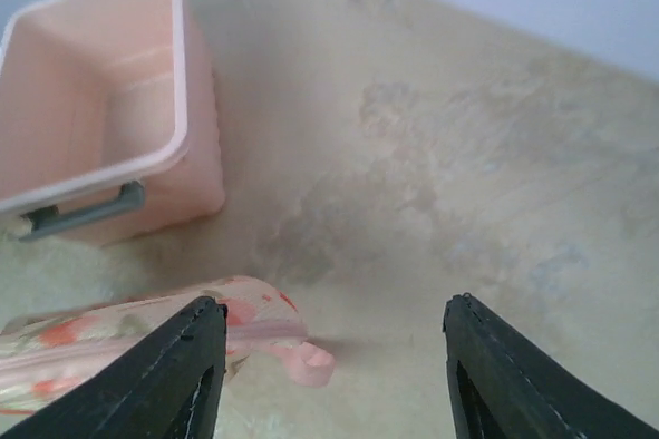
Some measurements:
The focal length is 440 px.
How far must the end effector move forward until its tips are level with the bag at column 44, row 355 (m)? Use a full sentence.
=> Ignoring sideways offset, the bag at column 44, row 355 is ahead of the fingertips along the gripper's axis by 0.04 m.
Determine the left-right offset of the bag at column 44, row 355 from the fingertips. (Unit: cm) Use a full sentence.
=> For the fingers to line up with the bag at column 44, row 355, the hand should shift 11 cm to the left.
